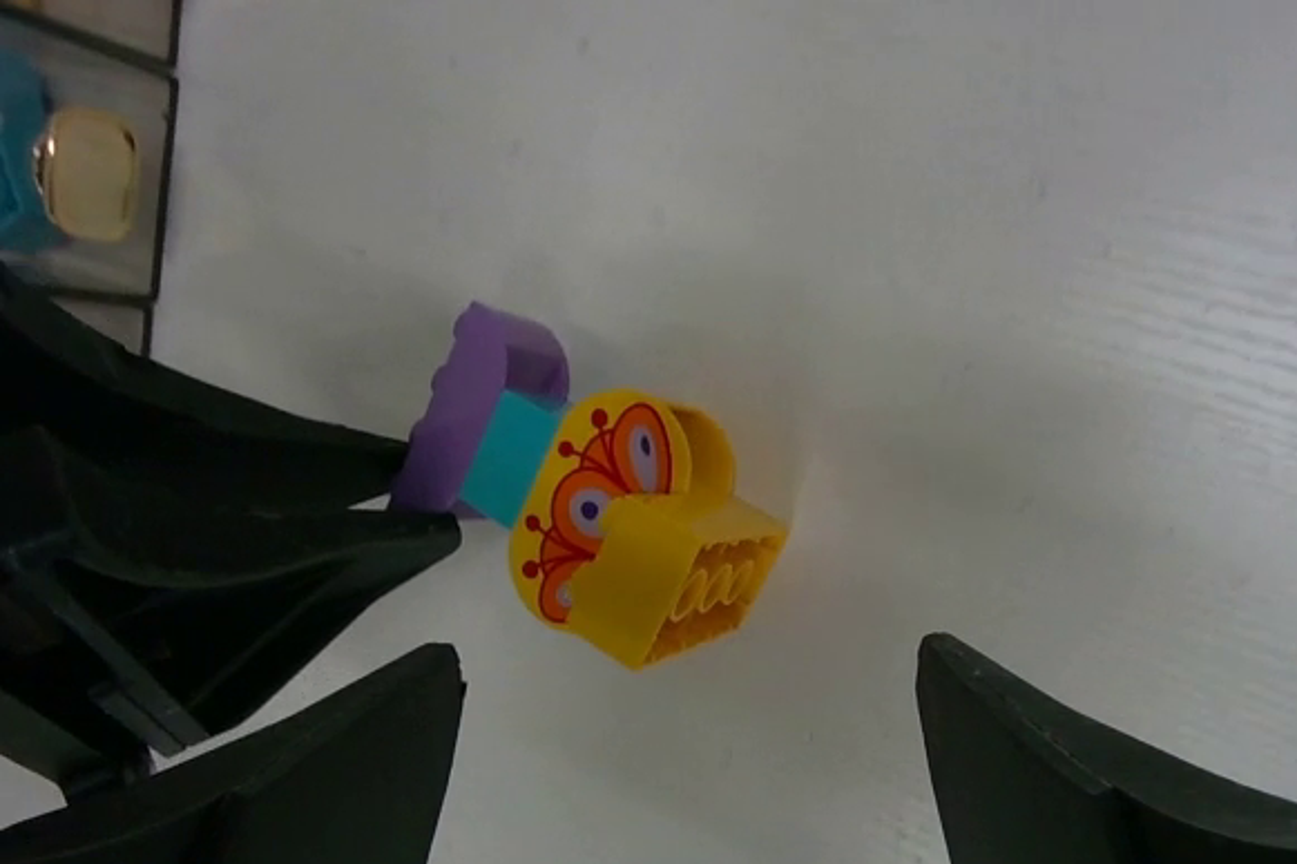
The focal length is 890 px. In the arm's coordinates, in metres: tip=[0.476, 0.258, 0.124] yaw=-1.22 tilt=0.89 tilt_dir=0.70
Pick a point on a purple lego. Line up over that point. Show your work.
Purple lego: pixel (503, 351)
Where the gripper would land: (835, 596)
Error right in the picture ≈ -0.077 m
Error up in the picture ≈ 0.064 m
Picture right, in the arm's axes = (cos(yaw), sin(yaw)) = (cos(-1.22), sin(-1.22)) = (0.344, -0.939)
Picture up, in the arm's axes = (-sin(yaw), cos(yaw)) = (0.939, 0.344)
Move = error right * picture right + error up * picture up = -0.077 * (0.344, -0.939) + 0.064 * (0.939, 0.344) = (0.034, 0.094) m
New position = tip + move = (0.476, 0.258) + (0.034, 0.094) = (0.510, 0.352) m
Length of the move = sqrt(0.034^2 + 0.094^2) = 0.100 m
Lined up to begin with (within 0.02 m)? 0.100 >= 0.02, so no
